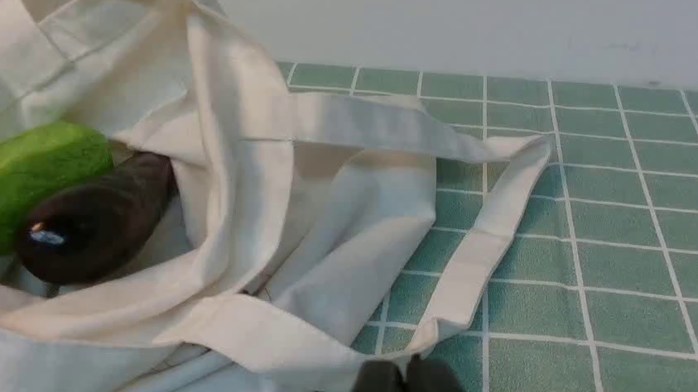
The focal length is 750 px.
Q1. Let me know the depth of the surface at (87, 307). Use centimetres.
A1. Roughly 29.9 centimetres

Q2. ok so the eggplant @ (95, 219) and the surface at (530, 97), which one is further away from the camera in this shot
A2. The surface at (530, 97)

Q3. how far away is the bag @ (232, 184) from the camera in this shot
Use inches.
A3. Roughly 12.9 inches

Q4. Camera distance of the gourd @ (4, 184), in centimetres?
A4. Roughly 32.2 centimetres

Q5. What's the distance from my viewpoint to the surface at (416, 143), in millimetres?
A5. Roughly 391 millimetres

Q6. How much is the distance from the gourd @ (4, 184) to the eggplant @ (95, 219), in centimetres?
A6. Roughly 4.3 centimetres

